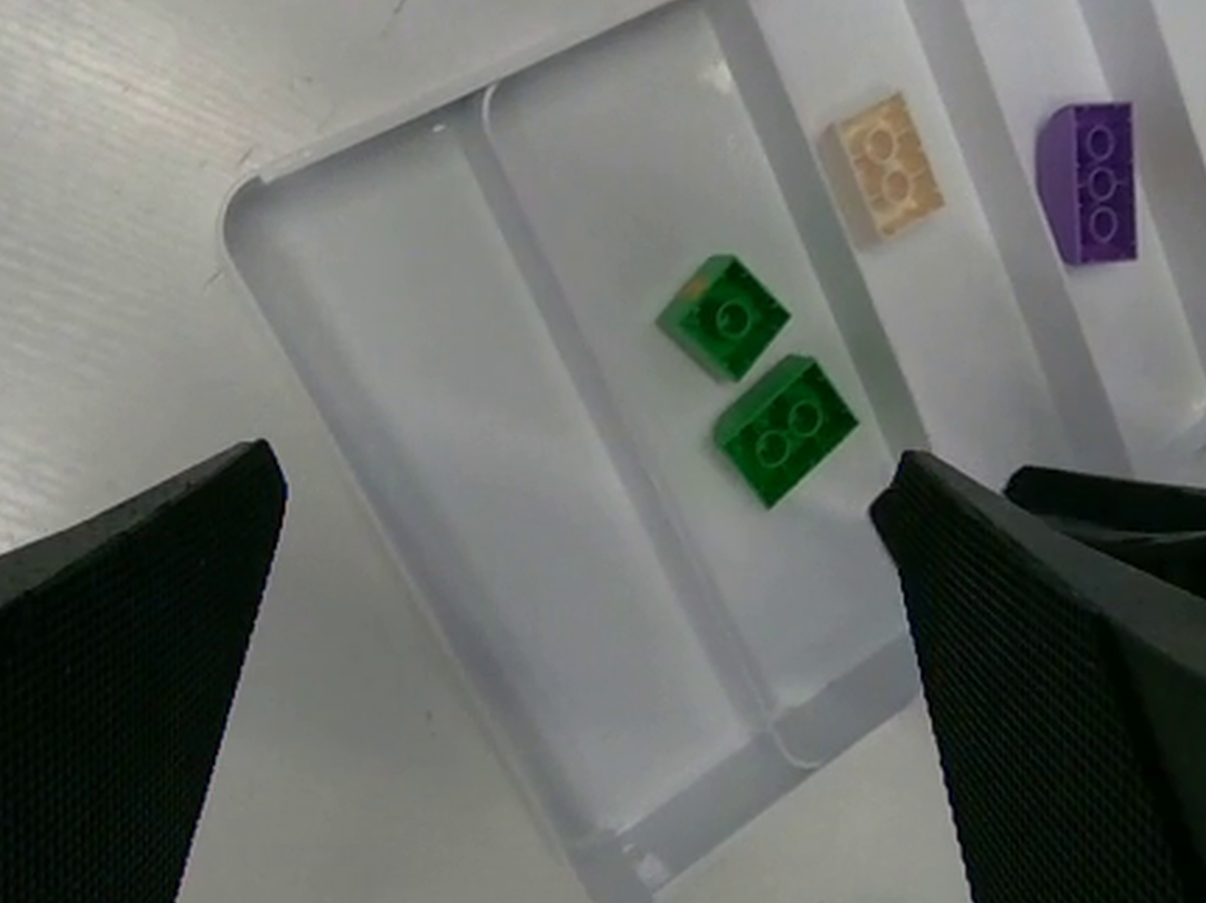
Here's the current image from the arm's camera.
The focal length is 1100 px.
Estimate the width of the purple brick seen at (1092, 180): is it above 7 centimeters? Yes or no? No
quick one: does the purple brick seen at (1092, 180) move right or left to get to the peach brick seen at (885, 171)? Left
